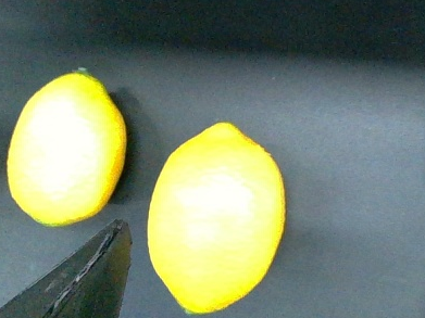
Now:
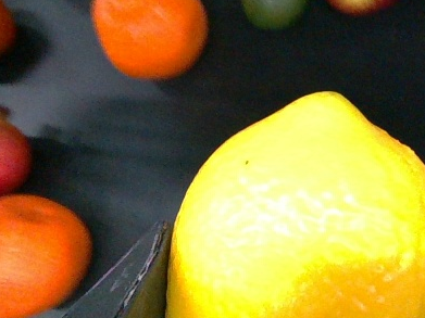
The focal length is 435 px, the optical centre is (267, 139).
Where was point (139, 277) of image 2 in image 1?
on the gripper
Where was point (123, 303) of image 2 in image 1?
on the gripper
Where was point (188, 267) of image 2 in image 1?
moved
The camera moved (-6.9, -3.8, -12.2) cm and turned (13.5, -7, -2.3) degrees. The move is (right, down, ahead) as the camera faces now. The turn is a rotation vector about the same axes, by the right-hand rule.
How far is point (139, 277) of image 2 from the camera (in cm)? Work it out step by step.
Same point in image 1: it moves with the camera, so can't triangulate
Depth ≈ 7.7 cm
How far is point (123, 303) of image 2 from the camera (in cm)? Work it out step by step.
Same point in image 1: it moves with the camera, so can't triangulate
Depth ≈ 7.2 cm
